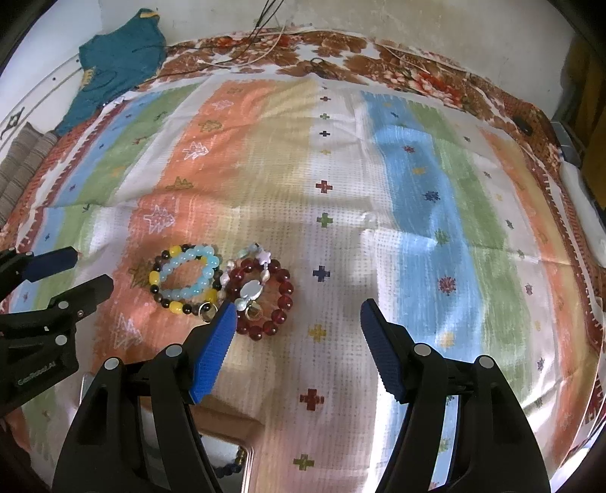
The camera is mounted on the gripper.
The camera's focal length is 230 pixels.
The spot at pixel (228, 117) is how far from the camera?
A) 14 in
B) 8 in
C) 2 in
D) 4 in
A
Depth reading at the spot at pixel (200, 99)?
A) 33 in
B) 156 in
C) 71 in
D) 15 in
D
The spot at pixel (219, 157) vs the spot at pixel (328, 211): is the first one nearer the camera?
A) No
B) Yes
A
Between the spot at pixel (486, 173) and the spot at pixel (489, 159), what's the distance? Measure in inches. A rough figure will do.
3 in.
How far is the spot at pixel (489, 159) from me, looking through this camera?
A) 23 in
B) 14 in
B
depth of the spot at pixel (486, 173)
A) 36 in
B) 22 in
C) 13 in
D) 8 in
C
How much distance separates the camera from the spot at pixel (149, 288)?
A) 17 in
B) 36 in
C) 8 in
D) 76 in
C
